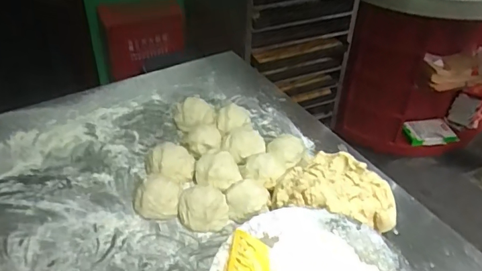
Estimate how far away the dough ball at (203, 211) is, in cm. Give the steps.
Edges: (178, 208), (228, 208)
Real span ≈ 8.8 cm
Apparent span = 228 − 178 = 50 px
Focal length ≈ 450 px
Distance = focal length × real span / apparent span = 450 × 8.8 / 50 = 79.2 cm
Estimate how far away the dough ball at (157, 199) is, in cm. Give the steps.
Edges: (134, 197), (179, 197)
Real span ≈ 7.9 cm
Apparent span = 179 − 134 = 45 px
Distance = focal length × real span / apparent span = 450 × 7.9 / 45 = 79.0 cm
